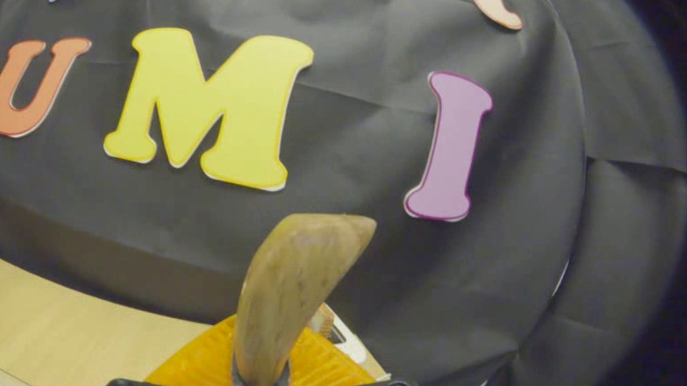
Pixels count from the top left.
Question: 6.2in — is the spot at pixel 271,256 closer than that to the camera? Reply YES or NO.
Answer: YES.

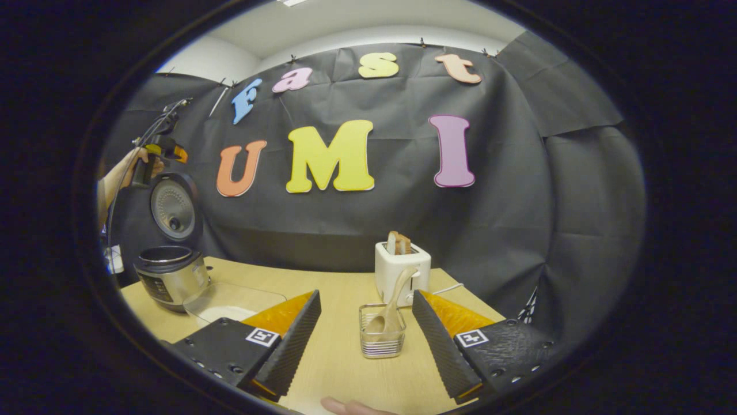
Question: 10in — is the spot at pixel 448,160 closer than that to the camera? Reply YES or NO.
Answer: NO.

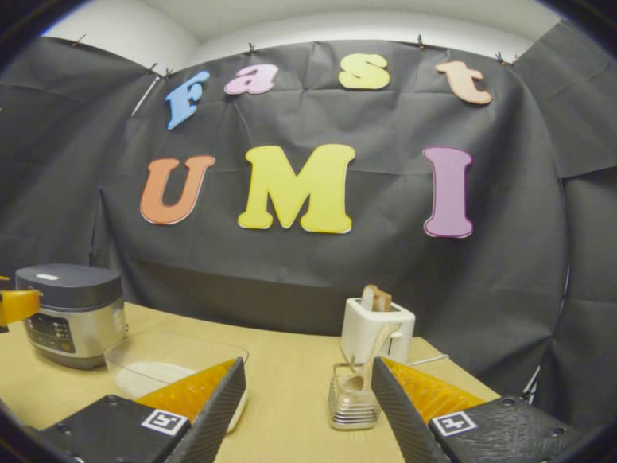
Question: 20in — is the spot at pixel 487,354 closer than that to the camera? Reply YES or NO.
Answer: NO.

